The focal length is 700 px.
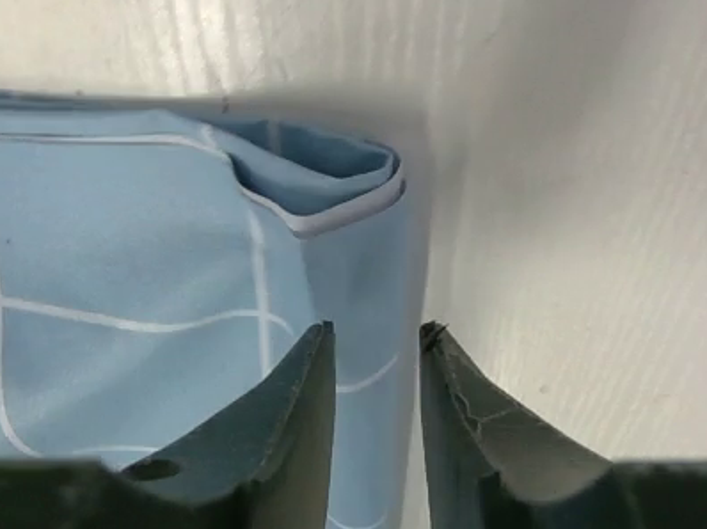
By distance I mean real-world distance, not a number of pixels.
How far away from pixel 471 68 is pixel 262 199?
54 millimetres

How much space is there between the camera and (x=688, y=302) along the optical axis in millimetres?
171

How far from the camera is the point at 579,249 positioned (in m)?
0.167

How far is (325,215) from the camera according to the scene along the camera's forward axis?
152mm

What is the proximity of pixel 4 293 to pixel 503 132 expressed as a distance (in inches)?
5.72

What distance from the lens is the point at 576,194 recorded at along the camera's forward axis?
157 mm

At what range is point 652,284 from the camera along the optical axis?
0.556 feet

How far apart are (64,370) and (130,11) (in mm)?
115

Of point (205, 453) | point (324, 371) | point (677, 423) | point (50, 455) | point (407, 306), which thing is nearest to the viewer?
point (205, 453)

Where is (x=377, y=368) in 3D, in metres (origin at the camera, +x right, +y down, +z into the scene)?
(0.007, 0.028, 0.185)

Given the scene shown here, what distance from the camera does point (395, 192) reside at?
15.5 centimetres

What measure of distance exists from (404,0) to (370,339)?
0.083 meters

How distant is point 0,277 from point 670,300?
180 mm

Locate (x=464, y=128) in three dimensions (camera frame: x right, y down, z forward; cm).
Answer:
(2.5, -3.0, 15.1)

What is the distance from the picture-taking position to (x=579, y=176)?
0.504 feet

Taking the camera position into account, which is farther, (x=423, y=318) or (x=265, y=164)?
(x=423, y=318)

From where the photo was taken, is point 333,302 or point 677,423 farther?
point 677,423

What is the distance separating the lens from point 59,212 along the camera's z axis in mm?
180

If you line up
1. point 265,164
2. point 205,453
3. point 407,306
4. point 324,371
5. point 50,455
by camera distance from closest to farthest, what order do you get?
point 205,453
point 324,371
point 265,164
point 407,306
point 50,455

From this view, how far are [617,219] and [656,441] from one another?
0.286 feet

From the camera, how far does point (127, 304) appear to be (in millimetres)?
193

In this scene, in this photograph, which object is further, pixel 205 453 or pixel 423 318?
pixel 423 318

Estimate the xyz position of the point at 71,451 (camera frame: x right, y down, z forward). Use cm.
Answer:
(-9.4, 6.3, 23.7)
